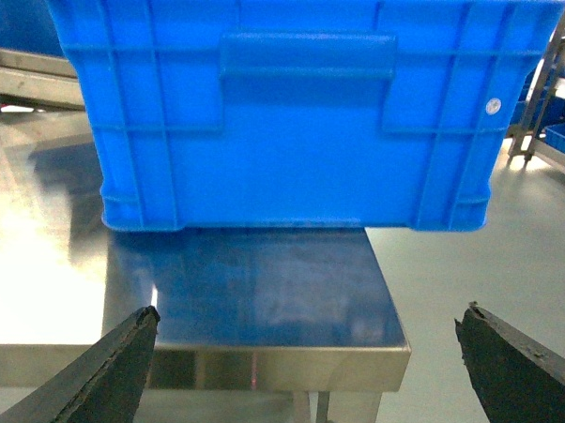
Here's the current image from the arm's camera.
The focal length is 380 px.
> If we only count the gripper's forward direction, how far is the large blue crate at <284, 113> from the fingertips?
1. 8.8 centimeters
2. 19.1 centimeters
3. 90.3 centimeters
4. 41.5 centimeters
2
